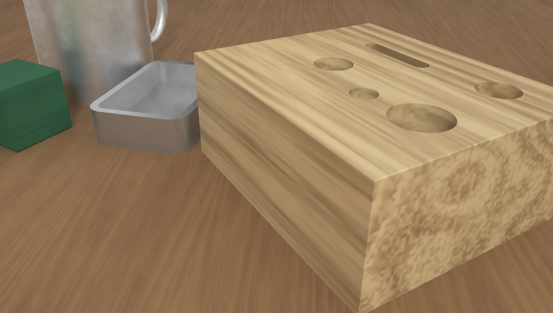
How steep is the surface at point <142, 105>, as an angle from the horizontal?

0 degrees

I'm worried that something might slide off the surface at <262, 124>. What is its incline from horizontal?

90 degrees

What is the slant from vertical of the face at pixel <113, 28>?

0 degrees

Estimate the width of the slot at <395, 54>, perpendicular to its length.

0.01 m

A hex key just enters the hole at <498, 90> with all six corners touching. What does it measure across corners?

0.02 m

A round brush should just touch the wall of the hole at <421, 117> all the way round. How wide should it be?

0.03 m

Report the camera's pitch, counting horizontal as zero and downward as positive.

30 degrees

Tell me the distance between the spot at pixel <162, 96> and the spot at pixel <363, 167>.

0.25 m

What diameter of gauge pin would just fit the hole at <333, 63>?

0.02 m

